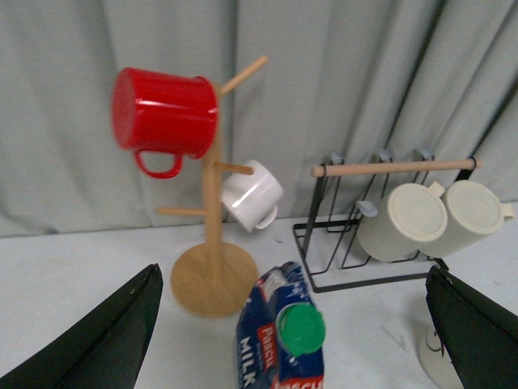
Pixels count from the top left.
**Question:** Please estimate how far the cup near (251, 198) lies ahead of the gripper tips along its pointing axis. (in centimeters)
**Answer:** Roughly 25.3 centimeters

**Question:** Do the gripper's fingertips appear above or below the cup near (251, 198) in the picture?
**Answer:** Below

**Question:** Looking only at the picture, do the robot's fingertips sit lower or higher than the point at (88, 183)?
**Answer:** Lower

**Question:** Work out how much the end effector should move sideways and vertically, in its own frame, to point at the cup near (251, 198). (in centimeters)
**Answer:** Left by 1.7 centimeters / down by 11.9 centimeters

